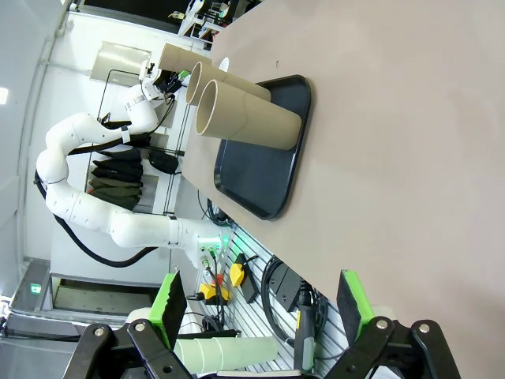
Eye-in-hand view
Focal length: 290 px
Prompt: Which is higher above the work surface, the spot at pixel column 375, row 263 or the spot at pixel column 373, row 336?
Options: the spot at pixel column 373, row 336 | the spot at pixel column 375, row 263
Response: the spot at pixel column 373, row 336

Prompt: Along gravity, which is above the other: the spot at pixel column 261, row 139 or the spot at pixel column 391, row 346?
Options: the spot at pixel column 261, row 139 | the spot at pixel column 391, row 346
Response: the spot at pixel column 391, row 346

